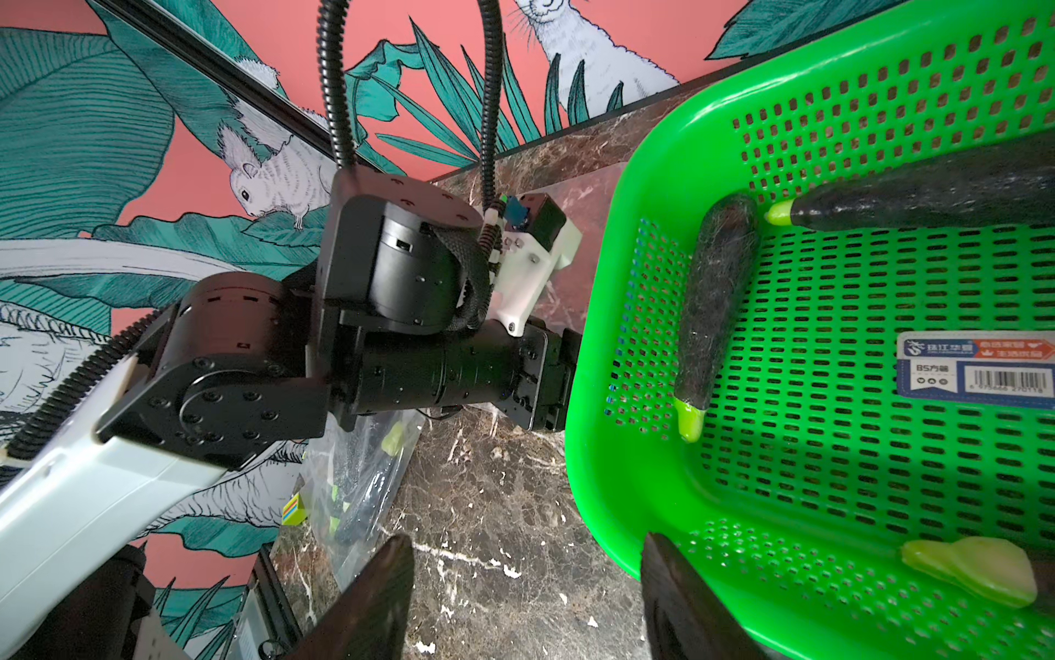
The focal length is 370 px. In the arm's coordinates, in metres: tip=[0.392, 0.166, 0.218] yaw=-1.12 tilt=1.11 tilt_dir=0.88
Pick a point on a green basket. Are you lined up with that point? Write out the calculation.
Green basket: at (829, 468)
Spot straight below the gripper: (696, 551)
Error right in the image ≈ 0.064 m
Error up in the image ≈ 0.040 m
Image right, in the arm's axes = (cos(yaw), sin(yaw)) = (cos(-1.12), sin(-1.12)) = (0.436, -0.900)
Image up, in the arm's axes = (-sin(yaw), cos(yaw)) = (0.900, 0.436)
Move = error right × image right + error up × image up = 0.064 × (0.436, -0.900) + 0.040 × (0.900, 0.436) = (0.064, -0.040) m
New position = tip + move = (0.392, 0.166) + (0.064, -0.040) = (0.456, 0.126) m
Length of the move = √(0.064² + (-0.040)²) = 0.075 m
Lined up (within 0.02 m)? 0.075 ≥ 0.02, so no
